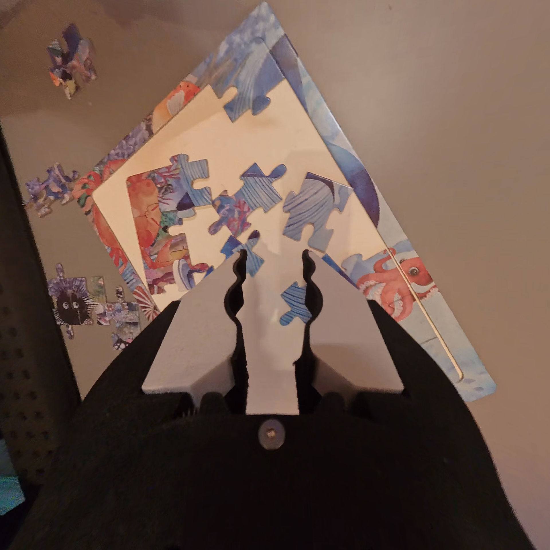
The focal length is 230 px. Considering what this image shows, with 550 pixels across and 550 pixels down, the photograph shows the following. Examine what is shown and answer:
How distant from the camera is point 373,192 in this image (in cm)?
15.6

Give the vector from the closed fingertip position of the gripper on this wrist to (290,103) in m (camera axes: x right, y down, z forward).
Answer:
(0.010, -0.105, 0.008)

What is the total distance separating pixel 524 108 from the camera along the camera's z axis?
13.3 centimetres

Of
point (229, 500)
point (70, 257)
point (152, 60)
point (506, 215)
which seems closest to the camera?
point (229, 500)

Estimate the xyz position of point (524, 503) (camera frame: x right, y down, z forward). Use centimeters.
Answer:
(17.1, 15.7, 15.8)

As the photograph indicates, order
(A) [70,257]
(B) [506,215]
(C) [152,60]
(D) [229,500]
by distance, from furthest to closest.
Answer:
(A) [70,257]
(C) [152,60]
(B) [506,215]
(D) [229,500]

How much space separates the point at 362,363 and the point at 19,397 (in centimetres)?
34.1

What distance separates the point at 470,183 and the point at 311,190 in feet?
0.320

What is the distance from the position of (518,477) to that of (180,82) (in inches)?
14.60

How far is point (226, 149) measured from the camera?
176 millimetres

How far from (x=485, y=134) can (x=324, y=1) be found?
13.2cm

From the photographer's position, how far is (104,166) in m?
0.200

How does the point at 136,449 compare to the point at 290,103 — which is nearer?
the point at 136,449

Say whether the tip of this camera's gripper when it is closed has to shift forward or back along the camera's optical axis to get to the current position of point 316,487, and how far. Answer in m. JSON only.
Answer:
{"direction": "back", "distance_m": 0.110}

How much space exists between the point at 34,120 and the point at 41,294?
161 millimetres

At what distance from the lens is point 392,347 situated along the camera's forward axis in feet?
0.242

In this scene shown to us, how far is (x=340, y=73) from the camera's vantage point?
152 mm

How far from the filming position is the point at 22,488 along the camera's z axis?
0.821 ft

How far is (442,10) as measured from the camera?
135 millimetres

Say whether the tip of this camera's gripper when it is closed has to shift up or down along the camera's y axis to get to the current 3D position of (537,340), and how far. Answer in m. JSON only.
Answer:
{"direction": "down", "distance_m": 0.056}

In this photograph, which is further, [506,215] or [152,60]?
[152,60]

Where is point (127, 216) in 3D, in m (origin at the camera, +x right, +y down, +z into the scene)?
(-0.129, -0.051, 0.202)

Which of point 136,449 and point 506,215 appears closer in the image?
point 136,449

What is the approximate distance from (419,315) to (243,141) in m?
0.178

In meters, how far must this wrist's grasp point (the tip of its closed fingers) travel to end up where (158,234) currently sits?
0.111

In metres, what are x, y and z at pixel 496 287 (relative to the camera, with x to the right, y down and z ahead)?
(0.141, 0.008, 0.147)

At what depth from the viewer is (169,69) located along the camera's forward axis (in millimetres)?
176
